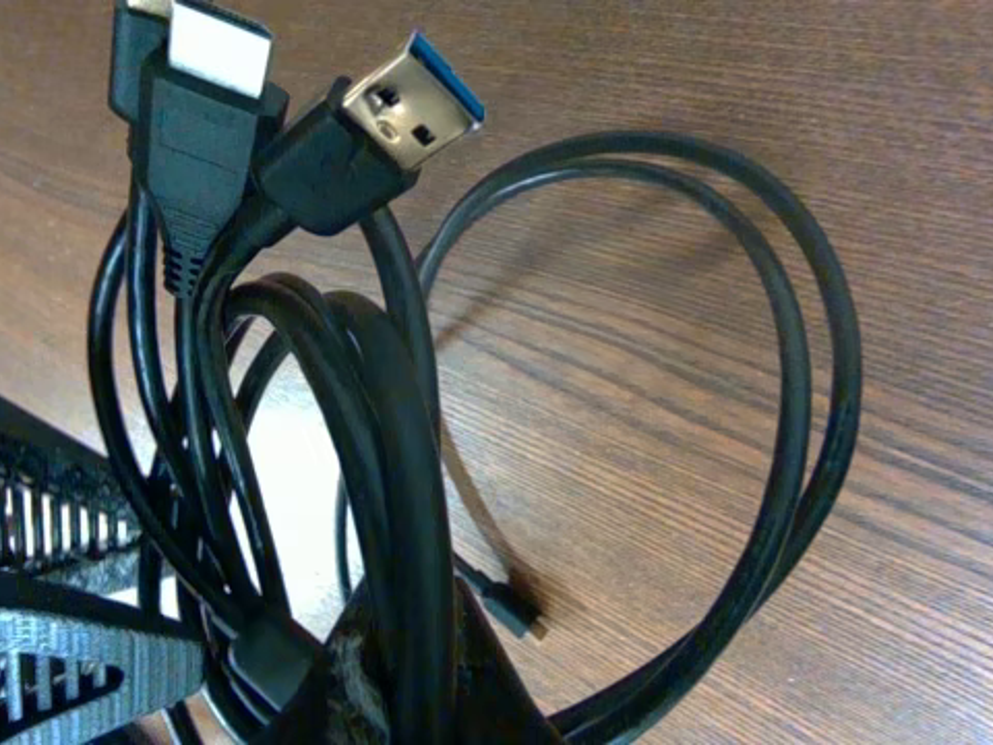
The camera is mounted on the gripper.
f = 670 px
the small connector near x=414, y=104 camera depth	10 cm
